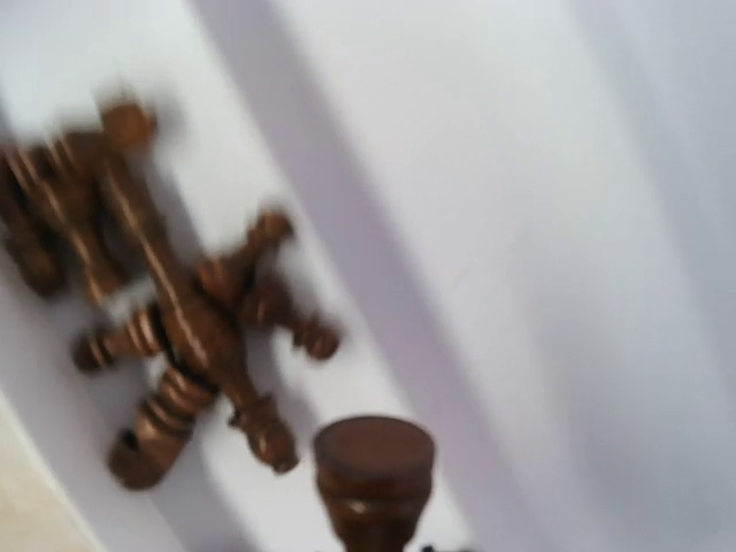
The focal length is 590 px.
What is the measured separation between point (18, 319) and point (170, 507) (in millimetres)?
68

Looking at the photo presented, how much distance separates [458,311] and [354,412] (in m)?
0.041

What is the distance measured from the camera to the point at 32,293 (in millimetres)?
146

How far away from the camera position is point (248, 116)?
0.152 meters

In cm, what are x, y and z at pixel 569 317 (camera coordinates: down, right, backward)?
(1.2, 6.1, -16.8)

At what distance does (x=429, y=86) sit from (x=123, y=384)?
0.387 ft

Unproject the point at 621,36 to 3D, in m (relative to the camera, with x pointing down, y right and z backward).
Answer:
(-0.072, 0.078, -0.161)

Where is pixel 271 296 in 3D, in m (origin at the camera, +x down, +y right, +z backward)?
(0.005, -0.023, -0.150)

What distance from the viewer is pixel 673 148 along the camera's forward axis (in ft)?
0.544

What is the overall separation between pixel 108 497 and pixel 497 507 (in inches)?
4.43

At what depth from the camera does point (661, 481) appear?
17.6cm

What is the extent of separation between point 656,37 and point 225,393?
0.538 ft

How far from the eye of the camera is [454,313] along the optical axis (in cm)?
16.4

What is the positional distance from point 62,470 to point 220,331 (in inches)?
2.16

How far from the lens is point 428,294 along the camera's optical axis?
163 millimetres

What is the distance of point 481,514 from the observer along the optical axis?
169 millimetres

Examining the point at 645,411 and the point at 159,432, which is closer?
the point at 159,432

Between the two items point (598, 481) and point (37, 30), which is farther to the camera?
point (598, 481)

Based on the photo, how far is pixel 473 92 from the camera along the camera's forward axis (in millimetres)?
158

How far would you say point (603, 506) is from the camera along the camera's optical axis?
175 mm
